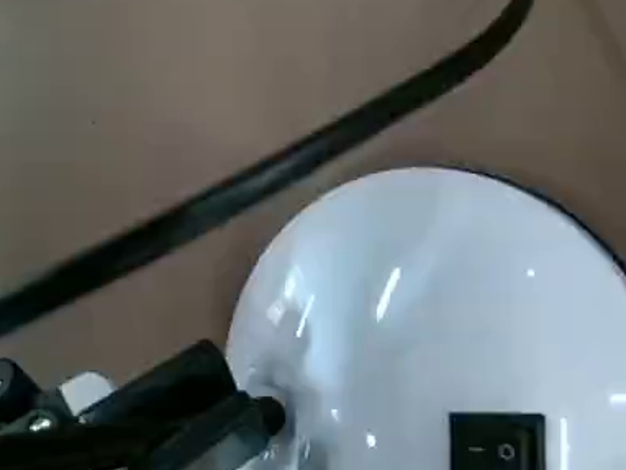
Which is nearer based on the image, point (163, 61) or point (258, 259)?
point (258, 259)

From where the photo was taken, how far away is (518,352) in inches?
6.22

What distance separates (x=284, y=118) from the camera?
221 mm

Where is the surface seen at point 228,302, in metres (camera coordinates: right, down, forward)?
(-0.031, 0.025, 0.232)

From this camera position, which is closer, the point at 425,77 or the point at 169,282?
the point at 425,77

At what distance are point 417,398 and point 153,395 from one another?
0.070m

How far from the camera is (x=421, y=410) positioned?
0.169 metres

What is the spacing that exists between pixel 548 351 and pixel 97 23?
227 mm

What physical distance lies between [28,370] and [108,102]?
0.133m

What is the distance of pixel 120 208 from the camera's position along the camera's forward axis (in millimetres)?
268

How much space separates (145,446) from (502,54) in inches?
5.45

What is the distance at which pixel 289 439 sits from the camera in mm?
188

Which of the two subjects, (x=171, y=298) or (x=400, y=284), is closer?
(x=400, y=284)

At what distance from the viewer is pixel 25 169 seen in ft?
1.009

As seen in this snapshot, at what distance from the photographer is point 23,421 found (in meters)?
0.151

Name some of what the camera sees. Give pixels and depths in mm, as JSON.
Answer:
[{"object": "black rocker switch", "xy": [497, 446], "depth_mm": 158}]

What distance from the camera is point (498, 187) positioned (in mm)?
168

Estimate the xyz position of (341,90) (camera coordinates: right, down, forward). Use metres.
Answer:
(0.009, -0.046, 0.208)
